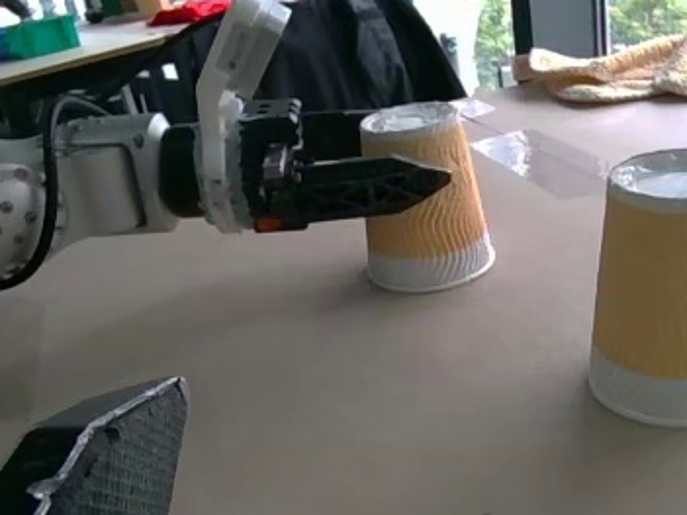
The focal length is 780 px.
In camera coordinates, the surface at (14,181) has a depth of 38.3 cm.
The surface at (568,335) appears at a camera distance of 34.5 cm.
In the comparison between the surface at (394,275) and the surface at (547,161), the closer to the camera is the surface at (394,275).
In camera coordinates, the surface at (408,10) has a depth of 108.9 cm.
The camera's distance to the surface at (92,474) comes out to 7.5 cm.
